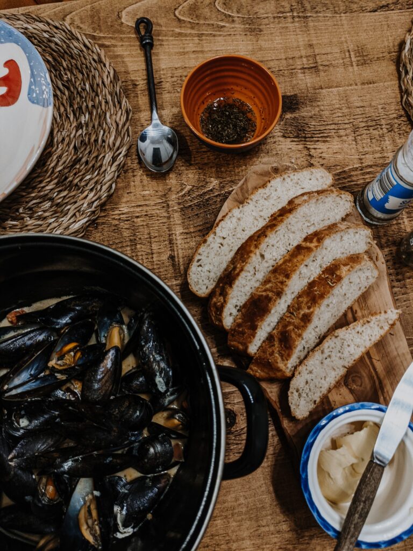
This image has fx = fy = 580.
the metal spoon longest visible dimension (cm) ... 15.2
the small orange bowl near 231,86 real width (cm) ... 9.4
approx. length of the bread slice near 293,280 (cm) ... 16.3
